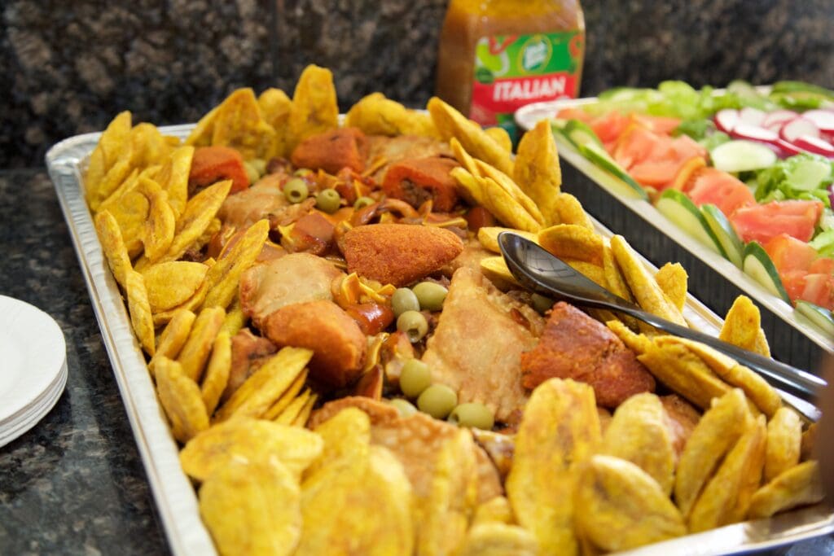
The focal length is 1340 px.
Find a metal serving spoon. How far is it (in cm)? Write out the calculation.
Location: (598, 297)
Edges: (498, 242), (815, 391)
Apparent size = √((815 − 498)² + (391 − 242)²) = 350 px
Physical size ≈ 20.1 cm
Depth = focal length × physical size / apparent size = 1340 × 20.1 / 350 = 77.0 cm
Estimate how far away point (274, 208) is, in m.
0.896
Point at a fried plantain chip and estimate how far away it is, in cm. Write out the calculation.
Location: (249, 447)
Edges: (179, 453), (322, 442)
Apparent size = √((322 − 179)² + (453 − 442)²) = 143 px
Physical size ≈ 7.0 cm
Depth = focal length × physical size / apparent size = 1340 × 7.0 / 143 = 65.6 cm
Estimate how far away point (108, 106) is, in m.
1.122
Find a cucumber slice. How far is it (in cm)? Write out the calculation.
Location: (688, 217)
Edges: (662, 194), (726, 255)
Apparent size = √((726 − 662)² + (255 − 194)²) = 88 px
Physical size ≈ 6.3 cm
Depth = focal length × physical size / apparent size = 1340 × 6.3 / 88 = 95.9 cm
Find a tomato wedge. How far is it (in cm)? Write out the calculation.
Location: (776, 220)
Edges: (732, 224), (822, 212)
Apparent size = √((822 − 732)² + (224 − 212)²) = 91 px
Physical size ≈ 6.3 cm
Depth = focal length × physical size / apparent size = 1340 × 6.3 / 91 = 92.8 cm
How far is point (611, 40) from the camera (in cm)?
128.5
